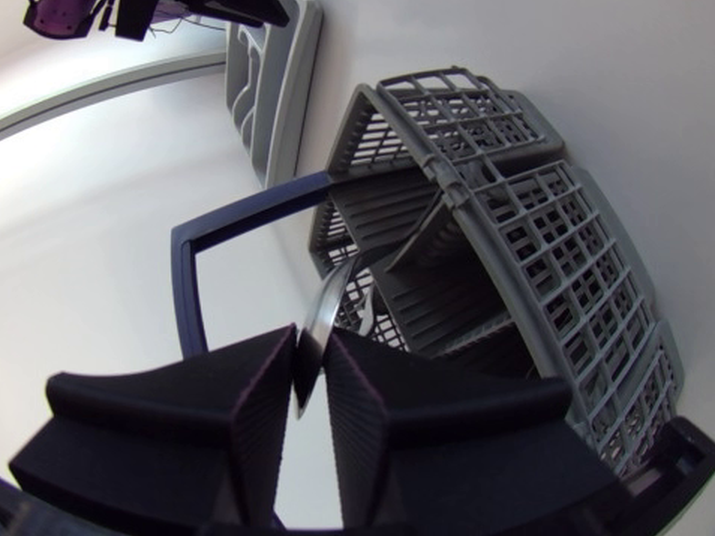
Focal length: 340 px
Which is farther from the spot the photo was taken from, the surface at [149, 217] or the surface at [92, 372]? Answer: surface at [149, 217]
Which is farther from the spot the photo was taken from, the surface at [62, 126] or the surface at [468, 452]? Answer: surface at [62, 126]
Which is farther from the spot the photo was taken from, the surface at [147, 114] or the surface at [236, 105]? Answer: surface at [147, 114]
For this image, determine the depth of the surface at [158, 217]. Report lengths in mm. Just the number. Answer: 751
